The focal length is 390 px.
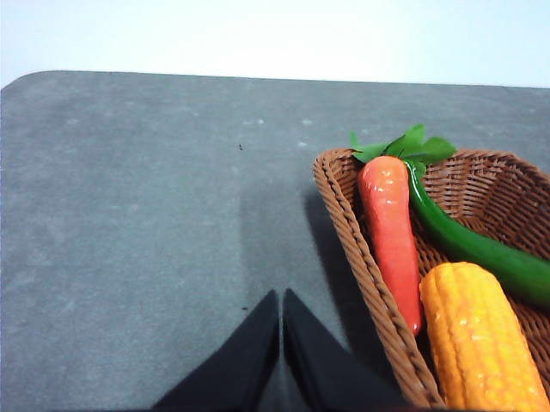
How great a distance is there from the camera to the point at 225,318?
0.858ft

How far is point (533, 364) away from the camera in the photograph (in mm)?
186

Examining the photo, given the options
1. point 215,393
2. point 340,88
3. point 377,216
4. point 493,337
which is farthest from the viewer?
point 340,88

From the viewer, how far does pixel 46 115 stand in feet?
1.67

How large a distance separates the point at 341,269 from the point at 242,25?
0.52 meters

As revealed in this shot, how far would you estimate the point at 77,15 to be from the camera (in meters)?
0.62

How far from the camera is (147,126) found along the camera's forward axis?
0.50 metres

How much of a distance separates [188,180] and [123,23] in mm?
393

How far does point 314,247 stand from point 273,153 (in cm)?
17.5

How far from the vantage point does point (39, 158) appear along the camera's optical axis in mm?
417

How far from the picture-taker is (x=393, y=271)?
0.842 feet

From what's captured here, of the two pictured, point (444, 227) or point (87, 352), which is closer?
point (87, 352)

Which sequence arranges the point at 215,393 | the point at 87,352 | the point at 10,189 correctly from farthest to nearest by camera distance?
the point at 10,189
the point at 87,352
the point at 215,393

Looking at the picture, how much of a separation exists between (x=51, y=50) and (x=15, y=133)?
264 millimetres

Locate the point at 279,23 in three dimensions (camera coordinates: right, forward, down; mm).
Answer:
(-11, 668, -310)

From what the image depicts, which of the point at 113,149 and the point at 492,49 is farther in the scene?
the point at 492,49

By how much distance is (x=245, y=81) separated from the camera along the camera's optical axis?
694 millimetres

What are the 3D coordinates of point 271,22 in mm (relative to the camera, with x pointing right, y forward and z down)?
(-24, 665, -311)

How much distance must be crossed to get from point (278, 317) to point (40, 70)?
740 millimetres

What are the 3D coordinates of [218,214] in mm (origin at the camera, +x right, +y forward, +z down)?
(-62, 359, 8)

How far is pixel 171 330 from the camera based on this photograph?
25.0cm

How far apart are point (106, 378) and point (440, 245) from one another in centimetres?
24.8
